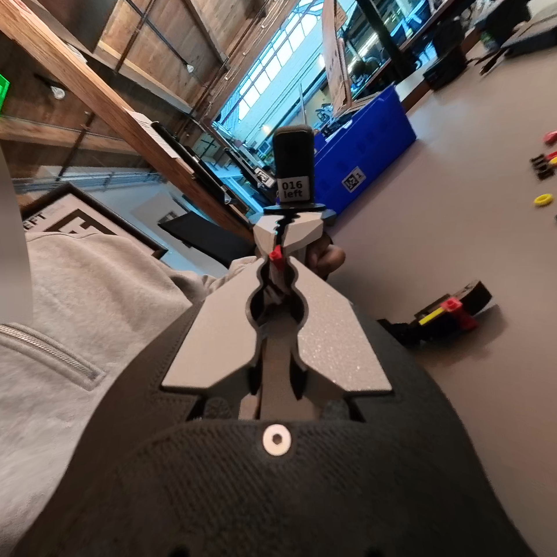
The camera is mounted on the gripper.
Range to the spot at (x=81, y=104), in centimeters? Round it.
Close to 322cm.
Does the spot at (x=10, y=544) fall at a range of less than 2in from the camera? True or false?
false
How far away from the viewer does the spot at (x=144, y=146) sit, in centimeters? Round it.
About 174cm from the camera.
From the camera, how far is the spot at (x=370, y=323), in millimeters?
It's about 85mm away.
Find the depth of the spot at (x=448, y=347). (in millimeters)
The depth is 142mm.
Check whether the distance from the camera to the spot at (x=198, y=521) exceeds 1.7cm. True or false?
true
